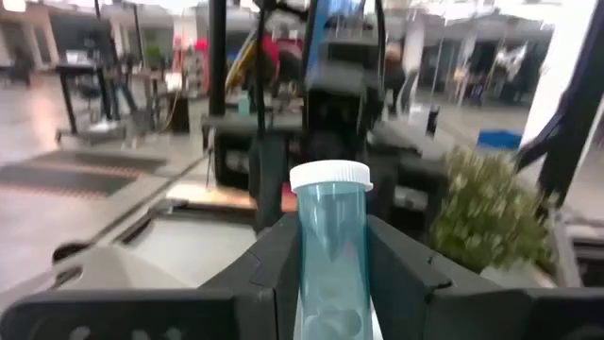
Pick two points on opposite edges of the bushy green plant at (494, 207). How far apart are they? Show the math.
Actual size ≈ 14.3 cm
Endpoints: (487, 265), (502, 153)
Size in pixels = √((502 − 487)² + (265 − 153)²) = 113 px
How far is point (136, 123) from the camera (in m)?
3.816
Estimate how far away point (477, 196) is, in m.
0.359
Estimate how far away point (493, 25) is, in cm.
389.4
